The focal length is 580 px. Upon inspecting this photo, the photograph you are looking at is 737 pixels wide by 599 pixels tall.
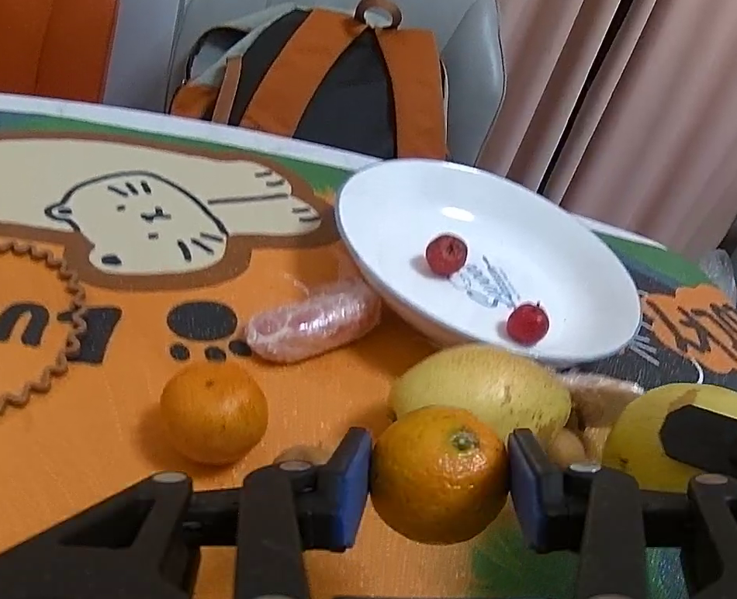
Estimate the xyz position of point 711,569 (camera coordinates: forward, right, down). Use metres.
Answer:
(0.065, 0.048, 0.039)

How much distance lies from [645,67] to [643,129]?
0.21m

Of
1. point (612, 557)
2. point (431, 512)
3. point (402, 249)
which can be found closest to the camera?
point (612, 557)

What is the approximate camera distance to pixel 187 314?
29.4 cm

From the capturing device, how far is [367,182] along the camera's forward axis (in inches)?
14.82

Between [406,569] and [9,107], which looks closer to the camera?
[406,569]

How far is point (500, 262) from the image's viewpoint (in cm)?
40.3

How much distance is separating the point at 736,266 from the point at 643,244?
1.65 metres

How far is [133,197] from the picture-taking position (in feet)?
1.18

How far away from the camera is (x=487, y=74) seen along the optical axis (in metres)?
0.74

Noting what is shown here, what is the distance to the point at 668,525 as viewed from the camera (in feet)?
0.28

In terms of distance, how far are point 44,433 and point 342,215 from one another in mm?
199

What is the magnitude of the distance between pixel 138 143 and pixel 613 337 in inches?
14.54

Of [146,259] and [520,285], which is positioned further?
[520,285]

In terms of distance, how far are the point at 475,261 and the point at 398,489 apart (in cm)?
28.7

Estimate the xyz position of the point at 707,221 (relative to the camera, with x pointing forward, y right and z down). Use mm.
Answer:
(1820, 1217, -289)

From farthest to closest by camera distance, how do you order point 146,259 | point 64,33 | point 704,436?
point 64,33 > point 146,259 > point 704,436

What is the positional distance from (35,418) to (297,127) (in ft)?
1.67

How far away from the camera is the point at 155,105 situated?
3.286ft

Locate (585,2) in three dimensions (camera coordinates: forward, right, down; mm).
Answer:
(1329, 561, -807)

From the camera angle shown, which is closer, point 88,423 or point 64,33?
point 88,423

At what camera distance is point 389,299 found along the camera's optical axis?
294 millimetres

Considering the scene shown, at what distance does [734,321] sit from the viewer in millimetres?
458
